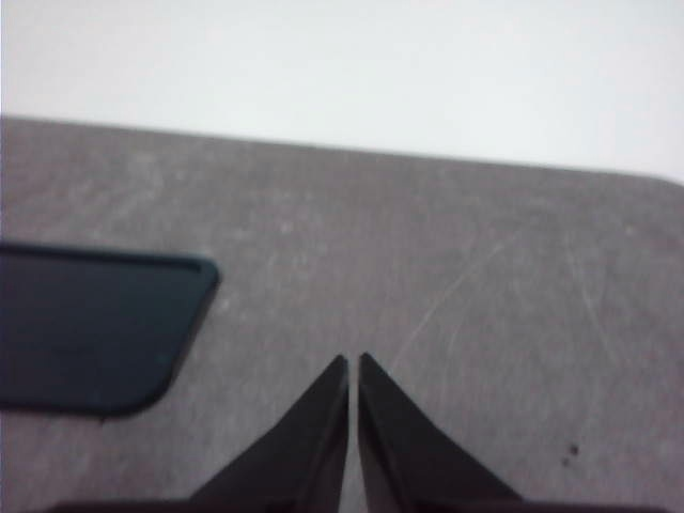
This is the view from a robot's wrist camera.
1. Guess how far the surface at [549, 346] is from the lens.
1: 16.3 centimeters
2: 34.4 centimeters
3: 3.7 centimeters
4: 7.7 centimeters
2
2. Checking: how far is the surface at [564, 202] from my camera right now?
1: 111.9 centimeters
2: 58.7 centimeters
2
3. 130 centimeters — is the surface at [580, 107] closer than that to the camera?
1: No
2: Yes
2
